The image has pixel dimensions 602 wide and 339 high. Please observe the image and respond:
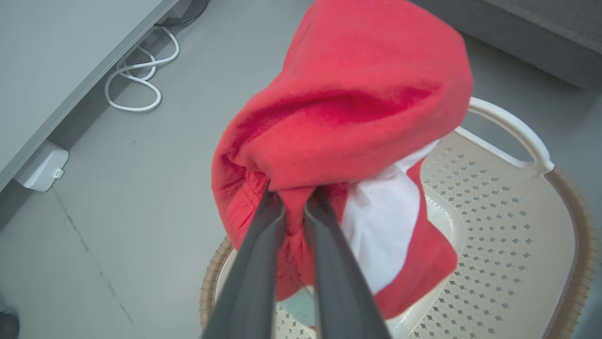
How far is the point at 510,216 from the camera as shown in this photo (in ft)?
0.726

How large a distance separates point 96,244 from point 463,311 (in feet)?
1.794

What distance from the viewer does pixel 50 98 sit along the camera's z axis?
0.373m

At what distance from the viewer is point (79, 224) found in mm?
401

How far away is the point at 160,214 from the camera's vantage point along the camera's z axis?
1.252 ft

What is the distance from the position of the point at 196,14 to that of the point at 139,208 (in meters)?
0.433

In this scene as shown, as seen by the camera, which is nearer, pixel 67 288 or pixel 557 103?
pixel 557 103

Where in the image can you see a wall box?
(40, 166)

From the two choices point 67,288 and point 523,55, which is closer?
point 523,55

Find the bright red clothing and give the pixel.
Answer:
(348, 94)

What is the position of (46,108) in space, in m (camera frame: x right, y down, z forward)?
(-0.445, -0.096, 0.375)

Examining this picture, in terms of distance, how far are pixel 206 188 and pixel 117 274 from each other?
0.200 metres

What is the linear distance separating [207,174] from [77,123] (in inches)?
13.77

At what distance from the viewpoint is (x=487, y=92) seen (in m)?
0.355

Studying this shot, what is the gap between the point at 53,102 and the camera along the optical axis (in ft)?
1.245

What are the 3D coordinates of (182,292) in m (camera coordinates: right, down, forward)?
(-0.180, 0.195, 0.339)

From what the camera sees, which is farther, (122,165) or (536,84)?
(122,165)

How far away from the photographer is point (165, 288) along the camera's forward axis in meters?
0.345

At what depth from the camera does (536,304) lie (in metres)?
0.167

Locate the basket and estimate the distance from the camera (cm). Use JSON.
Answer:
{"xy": [517, 221], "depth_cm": 21.4}
